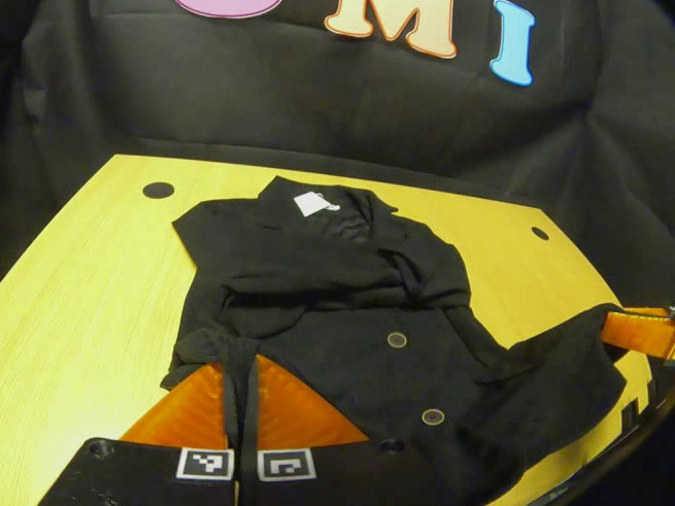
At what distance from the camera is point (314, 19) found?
1.743 ft

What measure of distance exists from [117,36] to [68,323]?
0.706 meters

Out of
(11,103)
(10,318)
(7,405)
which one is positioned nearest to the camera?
(7,405)

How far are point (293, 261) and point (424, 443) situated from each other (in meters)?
0.237

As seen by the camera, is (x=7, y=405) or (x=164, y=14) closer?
(x=7, y=405)

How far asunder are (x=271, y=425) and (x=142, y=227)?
37.4 cm

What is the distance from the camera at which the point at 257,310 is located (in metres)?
0.300

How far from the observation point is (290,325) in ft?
0.988

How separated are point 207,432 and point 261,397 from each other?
29 millimetres

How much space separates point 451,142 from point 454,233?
1.335 feet

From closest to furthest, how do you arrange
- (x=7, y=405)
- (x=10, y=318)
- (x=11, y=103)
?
(x=7, y=405) < (x=10, y=318) < (x=11, y=103)

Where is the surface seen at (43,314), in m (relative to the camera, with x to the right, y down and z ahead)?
(-0.277, 0.082, 0.219)

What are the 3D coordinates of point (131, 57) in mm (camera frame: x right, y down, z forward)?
(-432, -502, 496)

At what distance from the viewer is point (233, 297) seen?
29.1 centimetres

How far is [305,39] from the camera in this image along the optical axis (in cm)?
56.5

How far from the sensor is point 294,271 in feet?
1.013

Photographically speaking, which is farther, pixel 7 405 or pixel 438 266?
pixel 438 266

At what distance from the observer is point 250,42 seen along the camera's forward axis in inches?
21.49

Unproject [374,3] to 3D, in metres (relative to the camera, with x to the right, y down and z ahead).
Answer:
(0.136, -0.603, 0.522)

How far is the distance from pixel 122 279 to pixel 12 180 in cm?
55.7

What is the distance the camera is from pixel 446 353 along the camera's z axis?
32.3 cm

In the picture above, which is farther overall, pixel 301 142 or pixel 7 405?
pixel 301 142

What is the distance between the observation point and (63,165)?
0.588 meters
